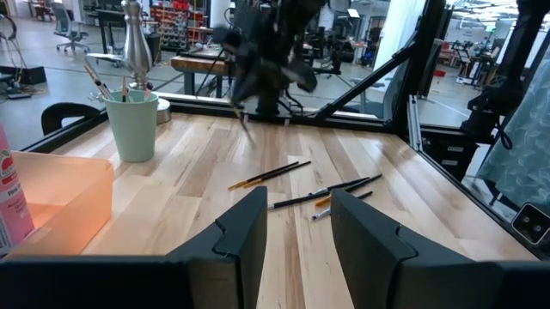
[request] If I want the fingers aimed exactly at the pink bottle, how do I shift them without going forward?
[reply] Left: 256mm; down: 88mm
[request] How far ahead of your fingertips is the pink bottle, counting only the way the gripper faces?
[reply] 127mm
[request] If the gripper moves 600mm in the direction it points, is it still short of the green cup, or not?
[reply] No
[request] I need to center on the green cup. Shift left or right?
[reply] Left
